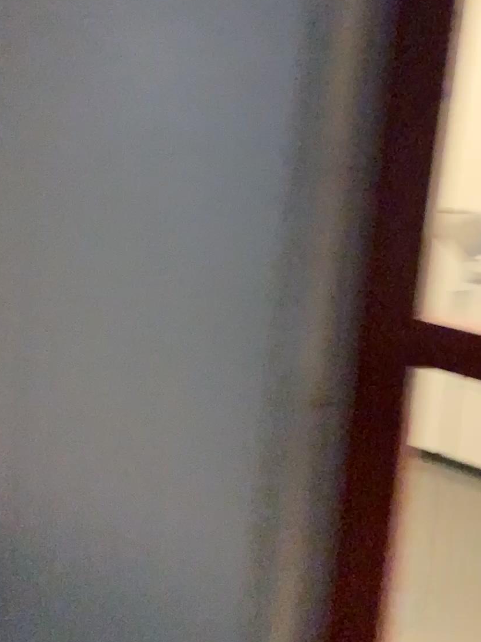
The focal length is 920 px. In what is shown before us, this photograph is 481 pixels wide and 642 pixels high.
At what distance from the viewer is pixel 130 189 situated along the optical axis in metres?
1.83

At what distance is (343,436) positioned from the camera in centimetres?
179

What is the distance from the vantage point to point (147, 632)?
204 cm

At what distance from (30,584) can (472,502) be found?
188 centimetres

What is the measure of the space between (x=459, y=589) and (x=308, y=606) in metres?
1.17

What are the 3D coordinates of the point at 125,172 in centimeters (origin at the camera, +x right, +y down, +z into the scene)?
(-23, -30, 183)

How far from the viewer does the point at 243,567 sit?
184 cm

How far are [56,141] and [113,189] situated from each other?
18 centimetres

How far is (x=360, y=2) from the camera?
1.59m

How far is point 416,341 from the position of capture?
168 cm

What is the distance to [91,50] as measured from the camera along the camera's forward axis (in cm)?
182

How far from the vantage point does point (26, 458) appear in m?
2.14

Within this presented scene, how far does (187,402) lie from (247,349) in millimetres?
196

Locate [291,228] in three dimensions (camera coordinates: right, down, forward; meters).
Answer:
(0.09, -0.16, 1.63)

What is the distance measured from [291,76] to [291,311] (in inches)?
16.6

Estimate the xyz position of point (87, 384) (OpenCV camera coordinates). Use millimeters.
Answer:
(-328, 135, 1994)

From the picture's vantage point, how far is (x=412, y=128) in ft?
5.23
